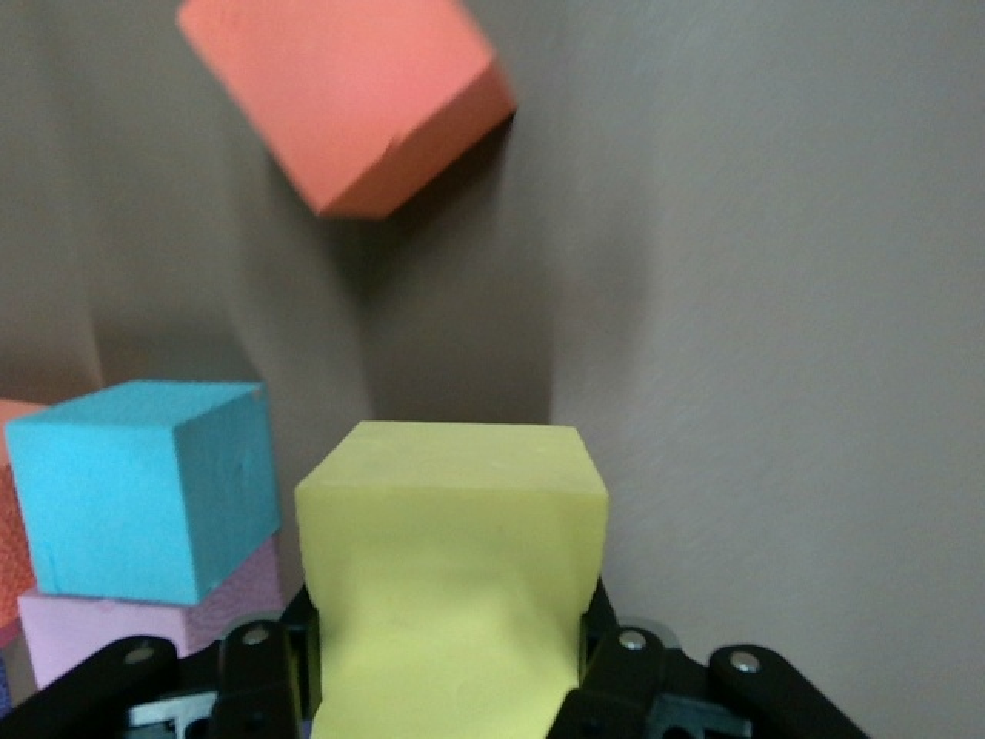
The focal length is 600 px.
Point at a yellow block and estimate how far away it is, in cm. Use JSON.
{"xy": [453, 538], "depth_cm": 12.2}
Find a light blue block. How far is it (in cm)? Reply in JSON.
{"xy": [145, 478], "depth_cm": 18.5}
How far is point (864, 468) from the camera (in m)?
0.213
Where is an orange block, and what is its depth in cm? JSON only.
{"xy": [367, 93], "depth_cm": 14.9}
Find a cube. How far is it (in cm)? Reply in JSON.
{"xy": [66, 630], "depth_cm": 20.0}
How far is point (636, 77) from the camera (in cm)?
19.4
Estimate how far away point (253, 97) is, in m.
0.154
